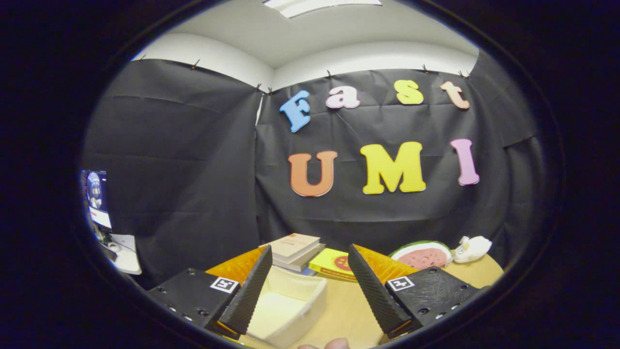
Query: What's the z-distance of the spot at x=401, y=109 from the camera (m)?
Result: 0.752
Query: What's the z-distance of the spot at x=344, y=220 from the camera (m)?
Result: 0.842
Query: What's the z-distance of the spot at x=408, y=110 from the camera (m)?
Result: 0.734
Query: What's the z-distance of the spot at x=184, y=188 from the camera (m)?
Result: 0.677
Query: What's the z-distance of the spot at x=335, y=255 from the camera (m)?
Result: 0.582
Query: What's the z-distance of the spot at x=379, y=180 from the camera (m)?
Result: 0.797
